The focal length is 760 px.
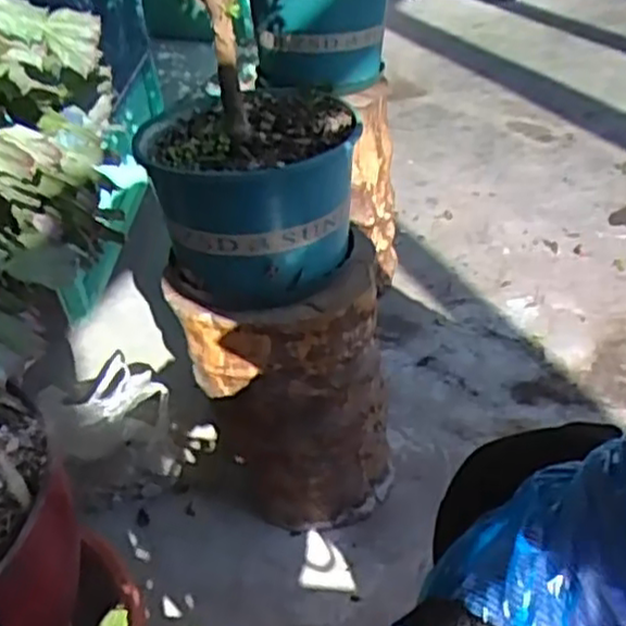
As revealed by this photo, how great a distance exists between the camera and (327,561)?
83.6 cm

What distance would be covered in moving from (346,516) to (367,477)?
0.170ft

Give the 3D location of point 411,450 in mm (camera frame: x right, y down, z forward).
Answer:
(124, 173, 954)

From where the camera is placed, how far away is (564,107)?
180.5 centimetres

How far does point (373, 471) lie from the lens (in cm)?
87.4

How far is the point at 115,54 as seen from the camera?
1.486 metres

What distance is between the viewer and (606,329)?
1.117m

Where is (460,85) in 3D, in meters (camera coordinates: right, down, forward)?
(0.371, -0.574, 1.911)

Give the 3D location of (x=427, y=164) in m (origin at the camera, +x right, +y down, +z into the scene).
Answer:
(0.239, -0.310, 1.583)

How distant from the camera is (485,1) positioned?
8.592 ft

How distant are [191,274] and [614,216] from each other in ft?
3.130

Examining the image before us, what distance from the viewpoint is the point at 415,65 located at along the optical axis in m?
1.990

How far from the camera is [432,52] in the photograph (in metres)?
2.143

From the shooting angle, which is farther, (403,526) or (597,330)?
(597,330)

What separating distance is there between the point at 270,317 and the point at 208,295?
66 mm

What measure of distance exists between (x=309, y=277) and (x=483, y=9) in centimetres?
220.1

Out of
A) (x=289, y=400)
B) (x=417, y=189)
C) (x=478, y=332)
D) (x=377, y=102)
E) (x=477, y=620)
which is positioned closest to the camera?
(x=477, y=620)

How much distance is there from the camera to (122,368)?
1007 mm

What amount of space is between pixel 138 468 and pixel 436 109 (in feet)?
4.012

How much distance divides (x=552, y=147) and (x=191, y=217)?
1202 mm

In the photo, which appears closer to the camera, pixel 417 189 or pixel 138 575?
pixel 138 575

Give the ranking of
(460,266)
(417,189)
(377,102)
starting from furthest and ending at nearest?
(417,189) → (460,266) → (377,102)

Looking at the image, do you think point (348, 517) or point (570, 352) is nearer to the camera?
point (348, 517)
